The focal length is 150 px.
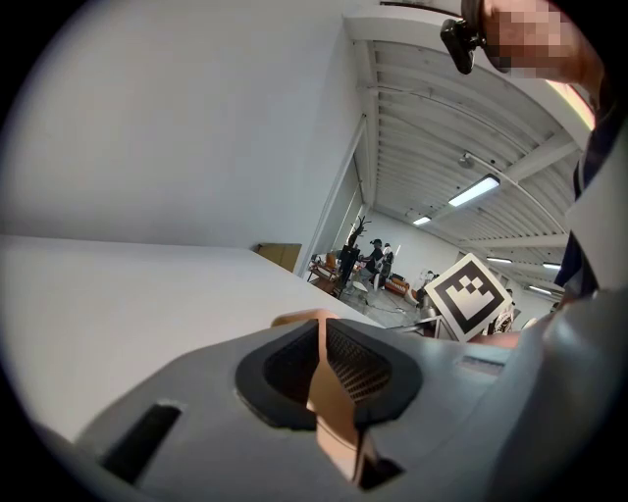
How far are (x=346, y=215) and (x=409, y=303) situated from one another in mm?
3598

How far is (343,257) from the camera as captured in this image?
10.061ft

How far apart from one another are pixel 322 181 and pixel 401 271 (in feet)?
13.663

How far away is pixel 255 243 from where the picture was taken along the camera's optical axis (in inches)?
31.70

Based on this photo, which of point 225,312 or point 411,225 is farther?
point 411,225

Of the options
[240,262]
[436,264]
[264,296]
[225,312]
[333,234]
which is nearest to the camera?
[225,312]

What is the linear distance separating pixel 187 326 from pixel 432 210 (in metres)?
4.584

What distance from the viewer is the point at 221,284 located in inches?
10.62

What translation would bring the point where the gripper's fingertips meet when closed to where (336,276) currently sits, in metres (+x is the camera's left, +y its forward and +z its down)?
(-0.231, 1.660, 0.260)

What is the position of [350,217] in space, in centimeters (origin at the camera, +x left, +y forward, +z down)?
(-90.4, 378.0, -87.6)

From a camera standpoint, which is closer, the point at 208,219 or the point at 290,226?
the point at 208,219

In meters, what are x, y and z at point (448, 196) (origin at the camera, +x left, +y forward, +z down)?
(-2.665, 2.287, -1.086)

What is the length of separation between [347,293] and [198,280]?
3.364 metres

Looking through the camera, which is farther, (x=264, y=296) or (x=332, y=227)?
(x=332, y=227)

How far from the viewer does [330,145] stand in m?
1.078

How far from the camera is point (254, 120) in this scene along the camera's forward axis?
1.499 ft

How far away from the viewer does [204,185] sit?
16.69 inches

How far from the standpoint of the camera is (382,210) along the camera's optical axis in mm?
4145

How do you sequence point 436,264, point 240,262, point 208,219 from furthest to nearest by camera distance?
point 436,264
point 208,219
point 240,262

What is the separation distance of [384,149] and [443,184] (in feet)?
4.189

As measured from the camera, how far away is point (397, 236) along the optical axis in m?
4.187

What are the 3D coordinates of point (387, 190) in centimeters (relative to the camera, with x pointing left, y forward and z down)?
(-185.7, 351.8, -157.4)

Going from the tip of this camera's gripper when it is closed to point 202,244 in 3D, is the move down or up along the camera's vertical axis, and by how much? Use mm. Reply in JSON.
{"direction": "up", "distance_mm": 76}

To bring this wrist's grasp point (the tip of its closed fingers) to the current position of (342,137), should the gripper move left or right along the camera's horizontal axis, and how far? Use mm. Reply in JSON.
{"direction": "right", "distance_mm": 247}

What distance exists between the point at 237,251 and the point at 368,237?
4.355m

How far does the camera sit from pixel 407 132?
1473 millimetres

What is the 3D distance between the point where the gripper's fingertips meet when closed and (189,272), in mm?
312
